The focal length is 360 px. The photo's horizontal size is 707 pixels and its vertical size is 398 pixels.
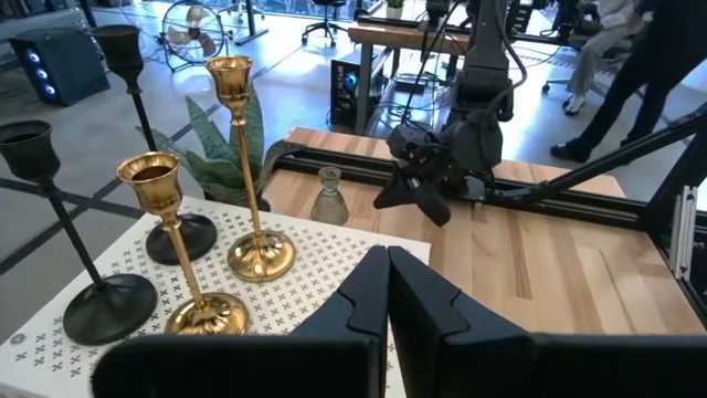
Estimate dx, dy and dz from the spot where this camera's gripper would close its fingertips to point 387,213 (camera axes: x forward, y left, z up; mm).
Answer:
(562, -48, -1)

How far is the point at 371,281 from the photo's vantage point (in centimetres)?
8.0

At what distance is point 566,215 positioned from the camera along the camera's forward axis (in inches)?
26.91

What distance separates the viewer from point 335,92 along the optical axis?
2.60 metres

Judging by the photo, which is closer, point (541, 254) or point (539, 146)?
point (541, 254)

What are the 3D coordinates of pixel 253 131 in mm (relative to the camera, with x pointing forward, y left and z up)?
(494, 142, 99)

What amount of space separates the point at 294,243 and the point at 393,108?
2399 millimetres

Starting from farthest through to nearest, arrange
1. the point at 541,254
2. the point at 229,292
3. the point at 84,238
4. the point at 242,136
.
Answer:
the point at 84,238
the point at 541,254
the point at 229,292
the point at 242,136

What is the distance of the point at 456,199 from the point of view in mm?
712

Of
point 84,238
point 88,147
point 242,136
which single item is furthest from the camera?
point 88,147

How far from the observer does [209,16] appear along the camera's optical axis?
359.1cm

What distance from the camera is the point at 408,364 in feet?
0.26

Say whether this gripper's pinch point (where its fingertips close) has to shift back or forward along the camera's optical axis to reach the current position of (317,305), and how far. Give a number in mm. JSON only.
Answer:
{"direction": "forward", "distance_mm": 214}

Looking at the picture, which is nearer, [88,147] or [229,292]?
[229,292]

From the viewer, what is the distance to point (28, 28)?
8.965ft

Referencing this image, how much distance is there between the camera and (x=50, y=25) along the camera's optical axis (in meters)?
2.86

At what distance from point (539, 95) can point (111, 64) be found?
12.695 feet

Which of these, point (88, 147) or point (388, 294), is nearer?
point (388, 294)

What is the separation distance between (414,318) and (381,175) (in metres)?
0.68

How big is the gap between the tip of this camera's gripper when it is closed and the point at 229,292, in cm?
26.2

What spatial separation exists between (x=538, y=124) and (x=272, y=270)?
314.7cm

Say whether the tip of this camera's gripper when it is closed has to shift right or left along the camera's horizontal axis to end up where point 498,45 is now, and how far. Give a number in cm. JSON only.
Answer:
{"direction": "right", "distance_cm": 19.1}

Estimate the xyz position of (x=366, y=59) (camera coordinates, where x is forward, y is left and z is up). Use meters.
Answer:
(1.916, -0.055, 0.771)

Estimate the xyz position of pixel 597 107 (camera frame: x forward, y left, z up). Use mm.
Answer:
(3271, -2227, 879)

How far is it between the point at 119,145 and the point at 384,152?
2366 millimetres

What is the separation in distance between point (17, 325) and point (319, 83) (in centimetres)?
273.8

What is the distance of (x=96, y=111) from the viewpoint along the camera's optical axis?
2841 millimetres
